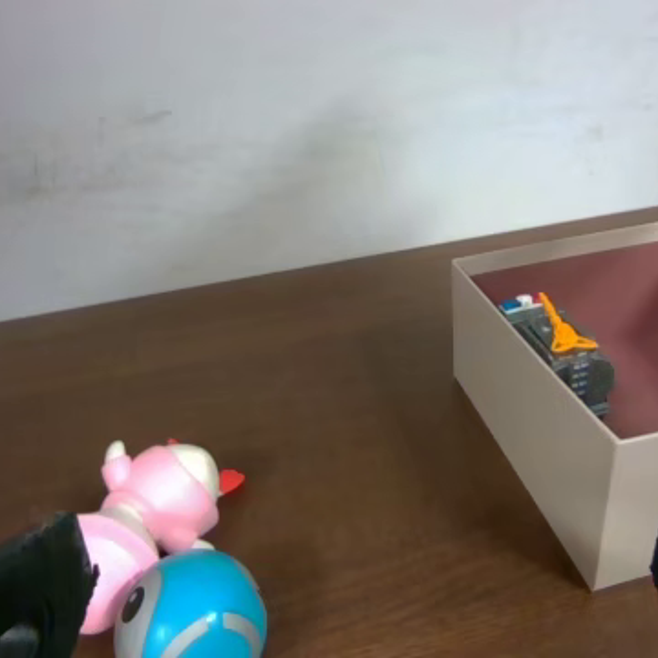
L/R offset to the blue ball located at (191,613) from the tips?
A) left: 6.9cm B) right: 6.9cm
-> A) left: 6.9cm
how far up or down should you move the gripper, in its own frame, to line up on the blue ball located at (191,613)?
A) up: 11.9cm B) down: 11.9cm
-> B) down: 11.9cm
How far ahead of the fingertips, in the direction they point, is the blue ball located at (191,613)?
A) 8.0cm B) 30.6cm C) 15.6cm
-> A) 8.0cm
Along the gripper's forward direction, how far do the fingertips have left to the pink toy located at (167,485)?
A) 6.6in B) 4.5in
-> A) 6.6in
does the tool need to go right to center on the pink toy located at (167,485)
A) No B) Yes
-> A) No
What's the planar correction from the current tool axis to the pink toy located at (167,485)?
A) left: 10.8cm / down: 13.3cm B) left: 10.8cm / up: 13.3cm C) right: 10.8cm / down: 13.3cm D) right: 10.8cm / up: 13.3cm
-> A) left: 10.8cm / down: 13.3cm
